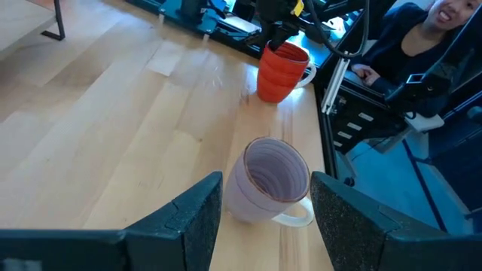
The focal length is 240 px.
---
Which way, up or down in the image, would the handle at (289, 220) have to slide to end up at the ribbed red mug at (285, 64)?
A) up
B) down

A) up

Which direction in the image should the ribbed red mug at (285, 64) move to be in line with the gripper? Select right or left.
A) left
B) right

A) left

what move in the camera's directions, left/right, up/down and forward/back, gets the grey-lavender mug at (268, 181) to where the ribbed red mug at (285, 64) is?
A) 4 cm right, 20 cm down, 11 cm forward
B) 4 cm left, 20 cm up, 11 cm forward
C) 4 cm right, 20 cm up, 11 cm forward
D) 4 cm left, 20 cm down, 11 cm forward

C) 4 cm right, 20 cm up, 11 cm forward

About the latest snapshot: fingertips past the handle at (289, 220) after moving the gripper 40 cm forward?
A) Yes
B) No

A) Yes

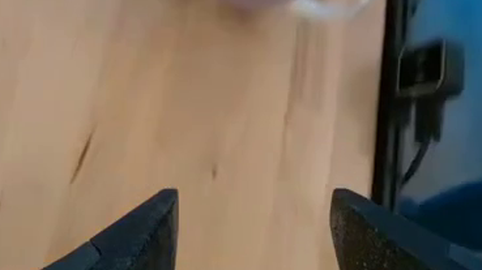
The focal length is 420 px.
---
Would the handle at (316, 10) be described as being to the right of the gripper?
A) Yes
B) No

A) Yes

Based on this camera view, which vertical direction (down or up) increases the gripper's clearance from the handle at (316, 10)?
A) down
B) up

A) down

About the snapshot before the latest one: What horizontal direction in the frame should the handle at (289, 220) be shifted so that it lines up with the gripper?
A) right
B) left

B) left

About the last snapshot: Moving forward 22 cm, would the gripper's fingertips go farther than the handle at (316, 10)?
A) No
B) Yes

A) No

